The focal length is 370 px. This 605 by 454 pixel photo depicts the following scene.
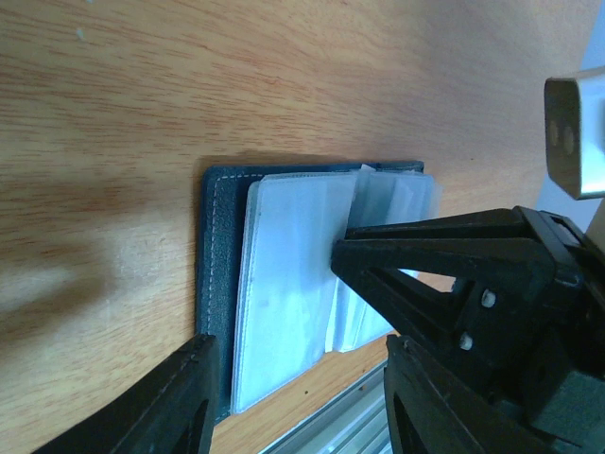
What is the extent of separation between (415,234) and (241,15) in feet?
0.353

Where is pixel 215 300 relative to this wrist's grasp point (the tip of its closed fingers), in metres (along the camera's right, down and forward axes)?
(-0.030, -0.008, 0.032)

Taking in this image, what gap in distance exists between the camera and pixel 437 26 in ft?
0.649

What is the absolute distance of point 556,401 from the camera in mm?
111

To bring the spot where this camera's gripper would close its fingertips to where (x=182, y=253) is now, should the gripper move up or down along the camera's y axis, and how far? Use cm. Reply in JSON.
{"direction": "up", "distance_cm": 2.4}

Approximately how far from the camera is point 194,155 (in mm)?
111

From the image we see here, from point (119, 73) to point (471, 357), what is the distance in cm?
14.9

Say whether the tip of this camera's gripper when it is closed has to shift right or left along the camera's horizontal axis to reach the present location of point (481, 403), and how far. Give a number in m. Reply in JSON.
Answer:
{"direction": "right", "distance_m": 0.030}

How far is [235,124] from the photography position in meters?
0.119

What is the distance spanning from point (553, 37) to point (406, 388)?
45.5cm

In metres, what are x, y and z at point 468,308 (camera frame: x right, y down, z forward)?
(0.065, 0.032, 0.142)

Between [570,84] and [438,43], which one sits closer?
[570,84]

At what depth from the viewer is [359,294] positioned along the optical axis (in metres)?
0.164

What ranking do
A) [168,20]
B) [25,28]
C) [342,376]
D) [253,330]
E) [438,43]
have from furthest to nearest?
[342,376] → [438,43] → [253,330] → [168,20] → [25,28]

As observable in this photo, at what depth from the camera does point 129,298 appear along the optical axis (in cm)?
10.9

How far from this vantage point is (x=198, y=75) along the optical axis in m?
0.105

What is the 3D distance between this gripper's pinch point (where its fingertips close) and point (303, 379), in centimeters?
11.5

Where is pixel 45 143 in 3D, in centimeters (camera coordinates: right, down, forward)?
(-5.7, -1.8, 8.2)

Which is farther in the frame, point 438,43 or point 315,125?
point 438,43

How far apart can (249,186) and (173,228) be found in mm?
28

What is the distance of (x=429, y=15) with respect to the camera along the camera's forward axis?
18.9 centimetres

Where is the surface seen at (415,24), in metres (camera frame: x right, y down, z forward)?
(0.057, -0.099, 0.181)

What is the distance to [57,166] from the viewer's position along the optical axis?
8.5 centimetres

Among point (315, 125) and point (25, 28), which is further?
point (315, 125)

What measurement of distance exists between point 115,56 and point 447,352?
149 millimetres

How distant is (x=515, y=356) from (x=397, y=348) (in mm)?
71

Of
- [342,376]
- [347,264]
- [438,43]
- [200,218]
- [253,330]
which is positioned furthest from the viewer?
[342,376]
